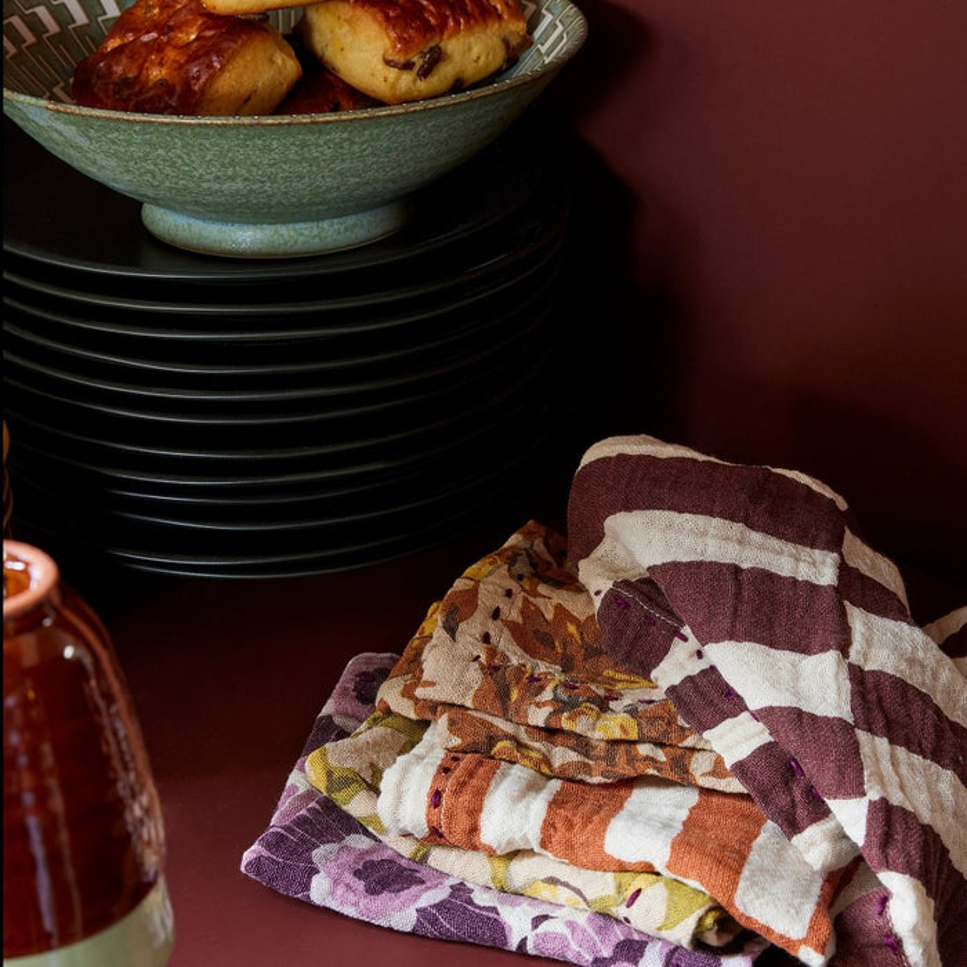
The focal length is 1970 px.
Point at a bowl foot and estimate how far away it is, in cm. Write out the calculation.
Position in the image: (274, 232)
Opposite edges: (155, 235), (401, 227)
Apparent span = √((401 − 155)² + (235 − 227)²) = 246 px
Real span ≈ 10.6 cm
Depth = focal length × real span / apparent span = 1970 × 10.6 / 246 = 84.9 cm
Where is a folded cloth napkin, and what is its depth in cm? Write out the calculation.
Position in the image: (420, 890)
Opposite edges: (279, 799), (748, 964)
Apparent span = √((748 − 279)² + (964 − 799)²) = 497 px
Real span ≈ 18.8 cm
Depth = focal length × real span / apparent span = 1970 × 18.8 / 497 = 74.5 cm
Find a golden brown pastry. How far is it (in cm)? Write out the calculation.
Position in the image: (323, 96)
Opposite edges: (286, 97), (377, 101)
Apparent span = √((377 − 286)² + (101 − 97)²) = 91 px
Real span ≈ 3.9 cm
Depth = focal length × real span / apparent span = 1970 × 3.9 / 91 = 84.4 cm
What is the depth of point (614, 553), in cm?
82.7
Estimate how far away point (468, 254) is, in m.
0.858
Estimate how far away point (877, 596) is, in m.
0.783
